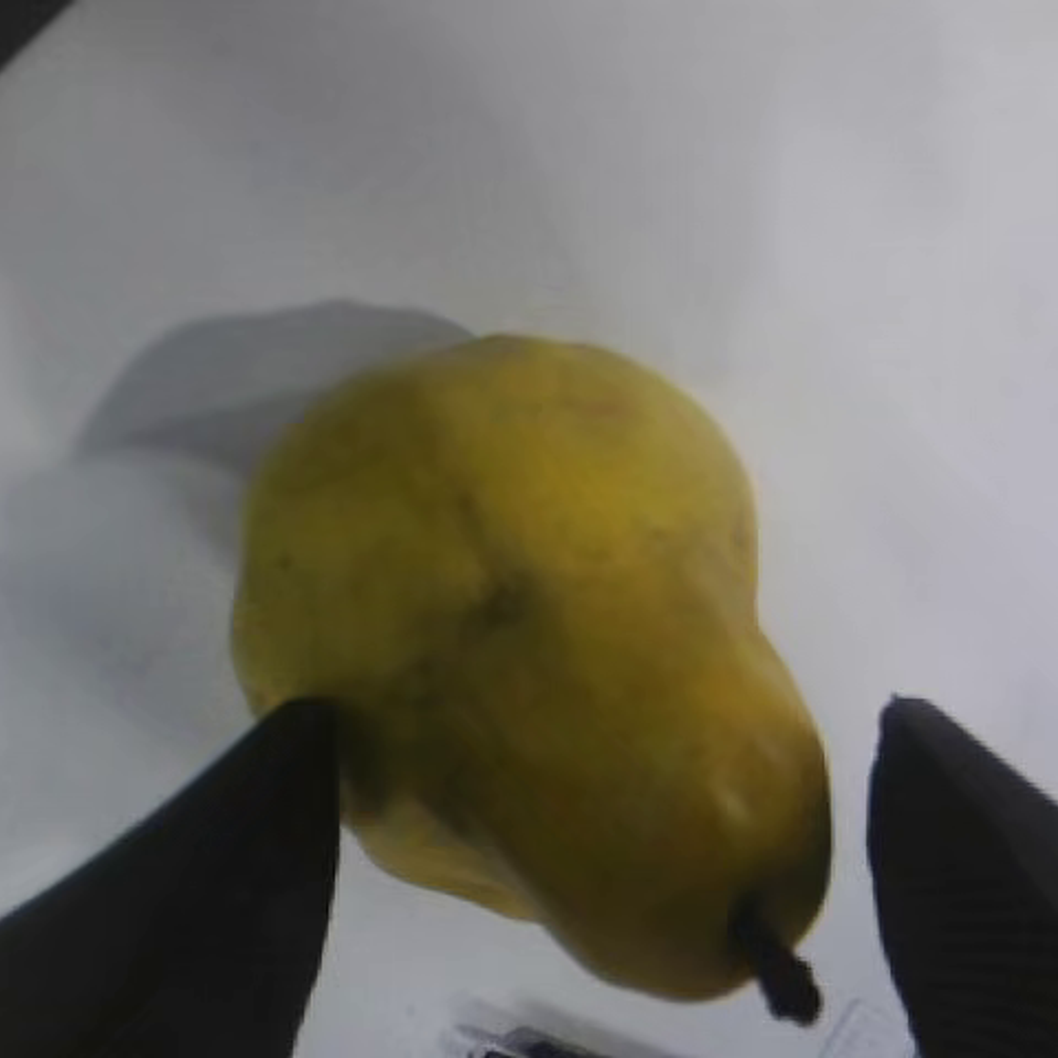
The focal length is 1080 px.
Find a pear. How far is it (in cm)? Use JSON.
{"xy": [532, 651], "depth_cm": 10.2}
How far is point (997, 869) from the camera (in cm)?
8.8
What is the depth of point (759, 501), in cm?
18.4
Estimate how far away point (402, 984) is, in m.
0.17
